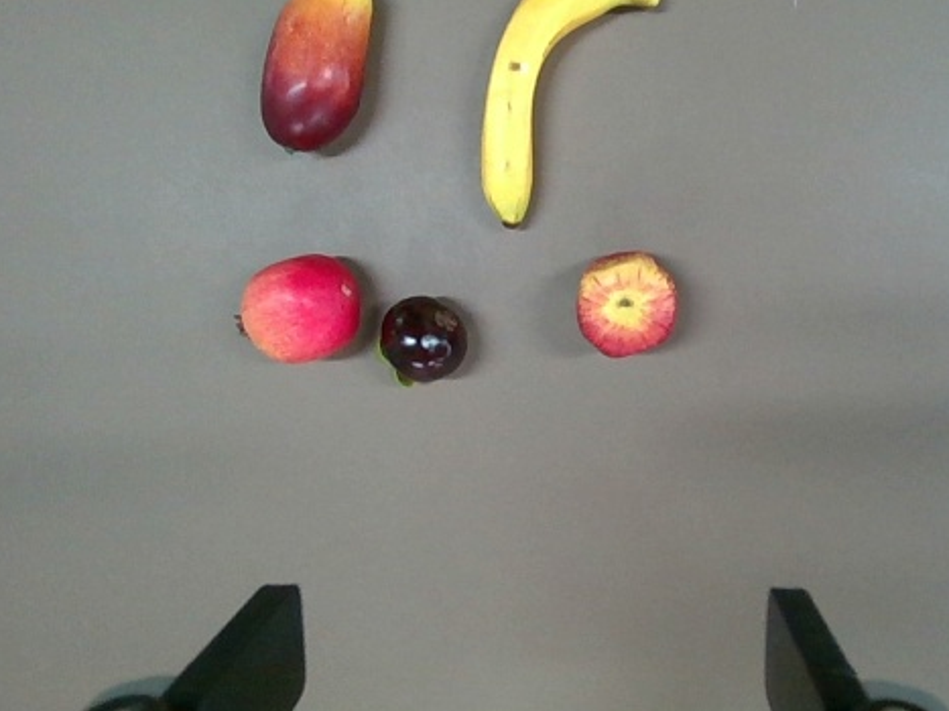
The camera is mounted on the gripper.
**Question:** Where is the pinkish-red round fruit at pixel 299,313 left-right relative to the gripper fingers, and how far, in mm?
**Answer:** It's 179 mm left.

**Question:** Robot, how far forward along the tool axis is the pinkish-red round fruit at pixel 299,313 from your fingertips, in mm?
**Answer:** 363 mm or so.

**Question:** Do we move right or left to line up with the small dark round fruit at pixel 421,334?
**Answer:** My answer: left.

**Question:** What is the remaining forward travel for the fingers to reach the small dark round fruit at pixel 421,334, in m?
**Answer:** Roughly 0.373 m.

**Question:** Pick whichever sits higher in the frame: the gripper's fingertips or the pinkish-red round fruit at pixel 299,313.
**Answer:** In the frame, the pinkish-red round fruit at pixel 299,313 appears higher than the gripper's fingertips.

